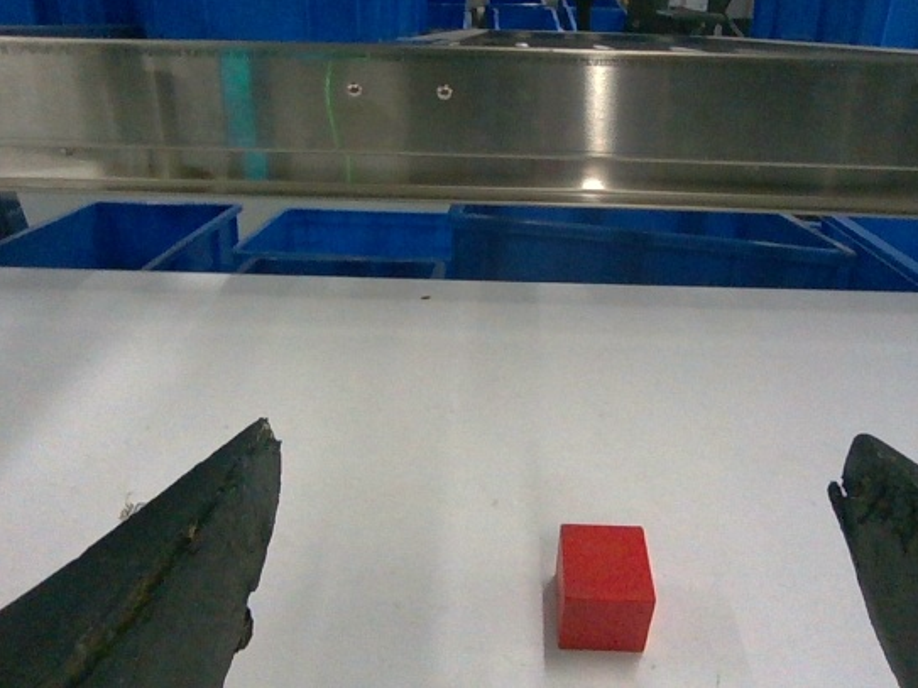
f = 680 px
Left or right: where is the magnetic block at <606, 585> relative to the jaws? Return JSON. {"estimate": "right"}
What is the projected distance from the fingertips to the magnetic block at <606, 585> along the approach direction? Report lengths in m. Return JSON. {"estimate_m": 0.093}
